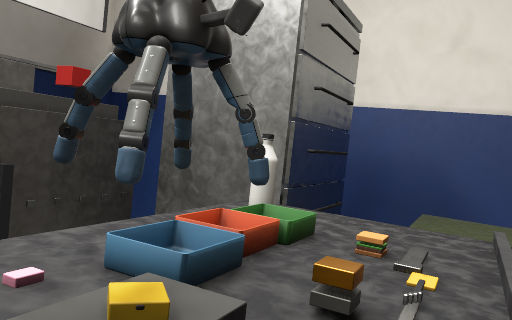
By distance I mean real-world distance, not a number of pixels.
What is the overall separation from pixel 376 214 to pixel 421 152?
66.4 cm

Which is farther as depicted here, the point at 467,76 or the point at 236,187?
the point at 467,76

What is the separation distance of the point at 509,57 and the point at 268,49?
2.539 meters

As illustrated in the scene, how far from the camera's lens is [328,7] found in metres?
2.015

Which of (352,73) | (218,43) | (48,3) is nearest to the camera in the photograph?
(218,43)

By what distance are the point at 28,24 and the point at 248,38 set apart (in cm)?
344.9

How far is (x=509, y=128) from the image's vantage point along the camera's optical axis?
11.114 ft

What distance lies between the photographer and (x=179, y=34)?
13.03 inches

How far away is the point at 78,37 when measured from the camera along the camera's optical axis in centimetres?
490.0

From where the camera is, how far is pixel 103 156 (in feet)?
7.623

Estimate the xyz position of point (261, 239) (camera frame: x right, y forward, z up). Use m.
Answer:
(0.010, 0.772, -0.142)

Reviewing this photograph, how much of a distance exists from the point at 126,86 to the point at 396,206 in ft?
11.184

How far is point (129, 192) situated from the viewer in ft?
8.306

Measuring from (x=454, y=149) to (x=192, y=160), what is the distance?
2.478 meters

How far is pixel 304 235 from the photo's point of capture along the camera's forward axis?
91.5cm

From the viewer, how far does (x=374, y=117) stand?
3859 millimetres

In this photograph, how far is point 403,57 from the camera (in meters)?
3.789

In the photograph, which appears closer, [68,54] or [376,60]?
[376,60]

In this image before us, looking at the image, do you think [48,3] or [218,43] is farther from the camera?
[48,3]

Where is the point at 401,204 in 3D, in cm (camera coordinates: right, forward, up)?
(126.1, 374.9, -38.6)

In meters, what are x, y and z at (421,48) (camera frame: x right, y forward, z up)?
(1.424, 3.722, 0.959)

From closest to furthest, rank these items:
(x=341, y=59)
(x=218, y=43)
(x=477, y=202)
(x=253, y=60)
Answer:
(x=218, y=43), (x=253, y=60), (x=341, y=59), (x=477, y=202)

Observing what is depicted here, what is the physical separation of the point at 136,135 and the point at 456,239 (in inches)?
40.65
